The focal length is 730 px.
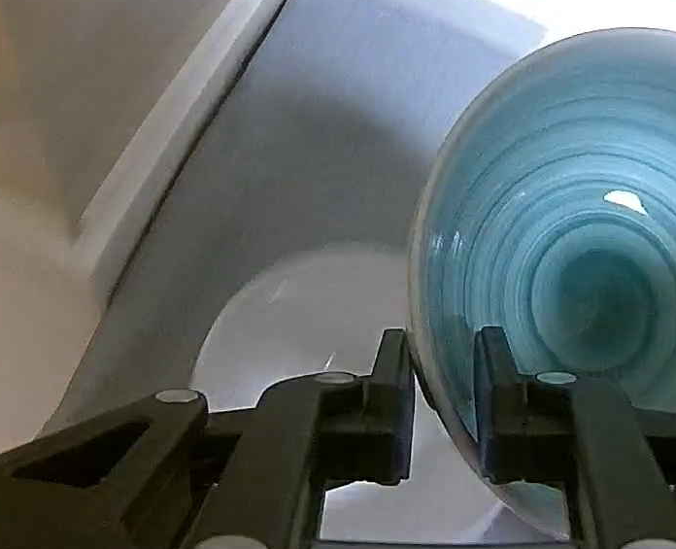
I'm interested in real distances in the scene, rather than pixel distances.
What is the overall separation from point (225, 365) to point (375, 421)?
0.670 ft

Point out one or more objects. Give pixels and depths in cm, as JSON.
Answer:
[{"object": "white dish", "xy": [294, 327], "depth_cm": 30.9}]

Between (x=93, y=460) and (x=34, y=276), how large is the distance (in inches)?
9.00

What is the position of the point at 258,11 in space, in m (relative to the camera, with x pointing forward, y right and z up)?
(0.342, -0.042, 0.128)

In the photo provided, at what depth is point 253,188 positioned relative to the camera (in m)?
0.334

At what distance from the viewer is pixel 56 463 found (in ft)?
0.271

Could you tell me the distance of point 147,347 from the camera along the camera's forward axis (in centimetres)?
30.0

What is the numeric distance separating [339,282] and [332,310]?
14mm

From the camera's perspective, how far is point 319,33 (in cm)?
36.9

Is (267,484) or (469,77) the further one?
(469,77)

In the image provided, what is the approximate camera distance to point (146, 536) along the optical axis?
74 millimetres

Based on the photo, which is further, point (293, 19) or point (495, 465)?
point (293, 19)

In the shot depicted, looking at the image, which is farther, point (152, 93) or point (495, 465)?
point (152, 93)

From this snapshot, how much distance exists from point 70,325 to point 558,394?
0.797 feet

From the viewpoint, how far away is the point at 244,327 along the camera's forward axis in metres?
0.306

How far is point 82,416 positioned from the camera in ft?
0.933

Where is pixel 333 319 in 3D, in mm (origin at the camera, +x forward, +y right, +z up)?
(314, -2, -19)

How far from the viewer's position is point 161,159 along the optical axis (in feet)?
0.993
